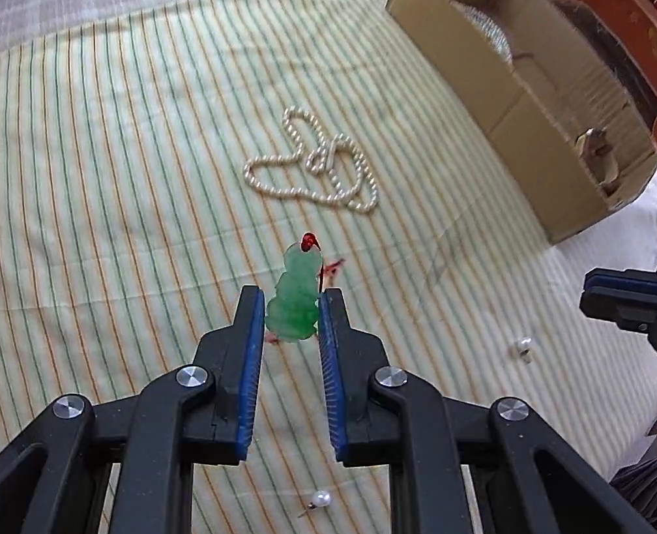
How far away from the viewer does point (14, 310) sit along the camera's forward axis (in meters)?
0.151

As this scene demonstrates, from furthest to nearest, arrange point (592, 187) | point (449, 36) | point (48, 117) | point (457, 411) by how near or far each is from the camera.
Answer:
1. point (449, 36)
2. point (592, 187)
3. point (48, 117)
4. point (457, 411)

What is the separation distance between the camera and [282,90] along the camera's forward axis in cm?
23.9

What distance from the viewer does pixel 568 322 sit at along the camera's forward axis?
0.251 metres

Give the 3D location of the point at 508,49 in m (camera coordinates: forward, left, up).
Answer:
(0.316, -0.179, 0.197)

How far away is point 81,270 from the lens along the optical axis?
170 millimetres

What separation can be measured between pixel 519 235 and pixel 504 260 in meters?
0.026

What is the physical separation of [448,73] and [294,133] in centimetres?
14.5

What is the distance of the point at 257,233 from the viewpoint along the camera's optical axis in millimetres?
204

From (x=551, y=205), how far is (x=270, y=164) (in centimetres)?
19.8

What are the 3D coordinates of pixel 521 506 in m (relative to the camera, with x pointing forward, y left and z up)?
(0.052, -0.032, -0.041)

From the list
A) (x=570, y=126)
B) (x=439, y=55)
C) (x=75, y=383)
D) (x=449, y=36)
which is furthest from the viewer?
(x=570, y=126)

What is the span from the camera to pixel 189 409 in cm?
7.4

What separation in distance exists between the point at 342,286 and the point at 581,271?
20.0 cm

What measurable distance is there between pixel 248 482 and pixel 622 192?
334 mm

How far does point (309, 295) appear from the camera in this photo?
4.80 inches

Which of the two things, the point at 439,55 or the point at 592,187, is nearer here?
the point at 592,187

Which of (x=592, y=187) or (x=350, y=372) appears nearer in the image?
(x=350, y=372)

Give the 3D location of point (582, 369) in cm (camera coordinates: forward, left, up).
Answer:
(24.3, -18.4, -8.2)

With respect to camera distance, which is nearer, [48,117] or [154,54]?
[48,117]

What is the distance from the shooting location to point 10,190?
0.540 feet

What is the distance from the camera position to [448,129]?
26.8cm

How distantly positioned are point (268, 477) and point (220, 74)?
0.232 m
